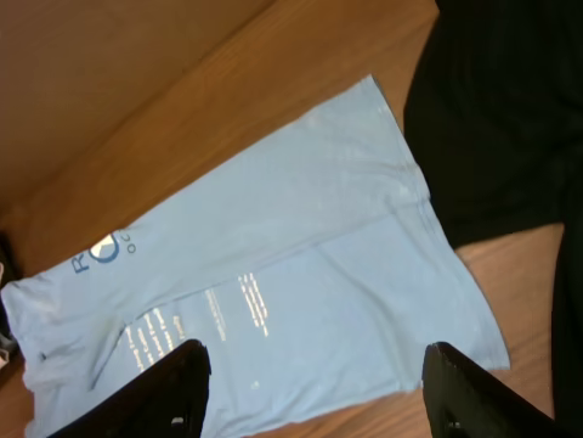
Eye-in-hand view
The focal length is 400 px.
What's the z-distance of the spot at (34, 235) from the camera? roughly 0.722 m
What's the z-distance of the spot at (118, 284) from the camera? roughly 0.616 m
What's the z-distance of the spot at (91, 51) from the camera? roughly 0.527 m
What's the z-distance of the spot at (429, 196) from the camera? roughly 0.435 m
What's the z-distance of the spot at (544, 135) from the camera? roughly 0.383 m
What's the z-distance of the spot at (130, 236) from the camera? roughly 0.622 m
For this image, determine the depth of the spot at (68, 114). roughly 0.610 m
